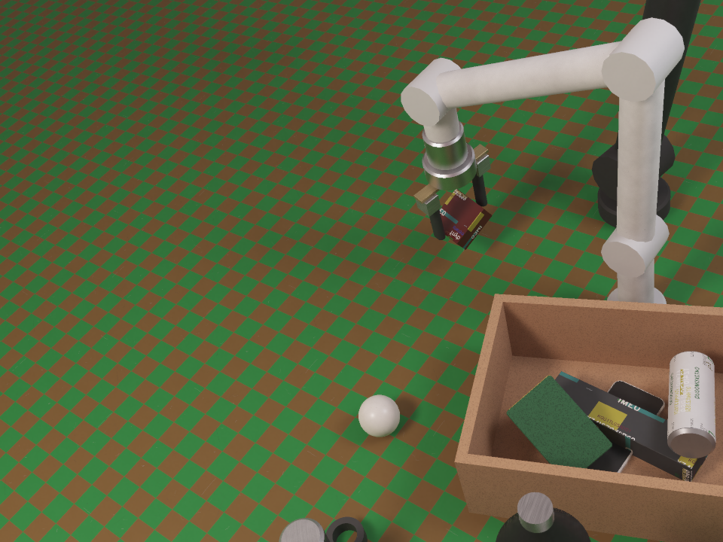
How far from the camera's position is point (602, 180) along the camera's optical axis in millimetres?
1338

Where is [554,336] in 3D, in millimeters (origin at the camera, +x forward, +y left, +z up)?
(1192, -262, -89)

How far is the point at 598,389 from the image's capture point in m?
1.14

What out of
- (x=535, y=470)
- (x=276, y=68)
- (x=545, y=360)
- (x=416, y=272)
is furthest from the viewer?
(x=276, y=68)

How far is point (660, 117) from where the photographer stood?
97.7 cm

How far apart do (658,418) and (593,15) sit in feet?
3.28

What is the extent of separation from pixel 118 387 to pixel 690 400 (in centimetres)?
84.7

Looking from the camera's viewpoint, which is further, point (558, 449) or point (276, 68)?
point (276, 68)

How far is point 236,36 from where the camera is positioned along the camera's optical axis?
2.07 m

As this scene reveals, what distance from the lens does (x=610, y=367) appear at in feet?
3.93

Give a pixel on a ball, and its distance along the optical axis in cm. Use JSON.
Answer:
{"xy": [379, 415], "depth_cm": 117.2}

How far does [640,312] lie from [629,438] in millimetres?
157

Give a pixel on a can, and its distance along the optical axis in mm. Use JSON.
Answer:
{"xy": [691, 405], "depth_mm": 1035}

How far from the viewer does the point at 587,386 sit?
3.751 ft

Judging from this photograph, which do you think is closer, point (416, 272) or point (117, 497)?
point (117, 497)

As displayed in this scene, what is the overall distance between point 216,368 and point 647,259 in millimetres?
661

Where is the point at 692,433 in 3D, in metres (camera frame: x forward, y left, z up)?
(1.010, -0.380, -0.187)

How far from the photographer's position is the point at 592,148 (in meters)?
1.52

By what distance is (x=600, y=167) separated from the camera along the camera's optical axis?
4.343 feet
